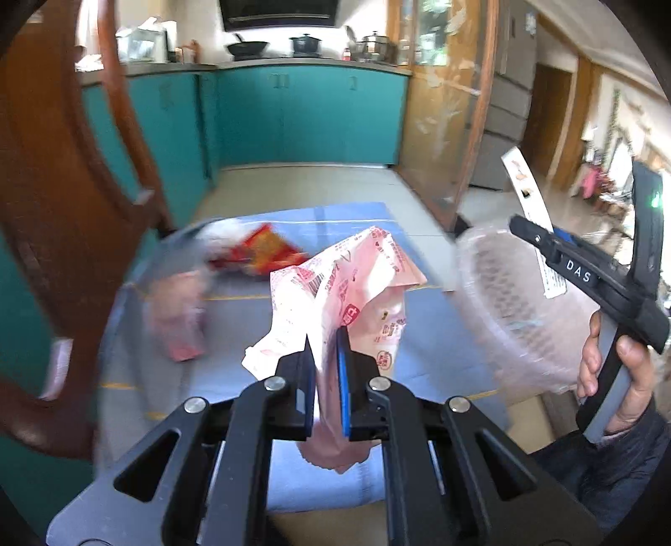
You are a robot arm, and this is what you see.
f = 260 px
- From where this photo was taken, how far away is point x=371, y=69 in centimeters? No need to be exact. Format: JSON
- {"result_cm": 128}
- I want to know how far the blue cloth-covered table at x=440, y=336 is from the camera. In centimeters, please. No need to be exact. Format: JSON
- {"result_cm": 26}
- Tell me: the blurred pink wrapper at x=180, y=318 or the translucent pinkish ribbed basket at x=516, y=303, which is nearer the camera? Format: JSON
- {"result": "blurred pink wrapper"}
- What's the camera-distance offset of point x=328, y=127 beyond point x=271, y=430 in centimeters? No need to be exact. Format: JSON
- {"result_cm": 147}
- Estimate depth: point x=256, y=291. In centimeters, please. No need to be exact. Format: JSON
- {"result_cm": 31}
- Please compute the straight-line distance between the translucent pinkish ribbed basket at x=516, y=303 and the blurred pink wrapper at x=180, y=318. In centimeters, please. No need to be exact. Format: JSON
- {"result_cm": 51}
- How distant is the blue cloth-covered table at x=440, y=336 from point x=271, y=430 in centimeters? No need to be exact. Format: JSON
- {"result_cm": 24}
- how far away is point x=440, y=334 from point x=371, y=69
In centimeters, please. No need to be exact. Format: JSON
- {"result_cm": 171}
